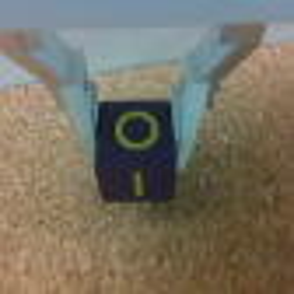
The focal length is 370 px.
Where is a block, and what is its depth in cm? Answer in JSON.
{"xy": [134, 155], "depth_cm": 16.7}
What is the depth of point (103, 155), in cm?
16.8
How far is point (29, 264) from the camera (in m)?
0.202
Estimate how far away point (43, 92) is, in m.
0.273
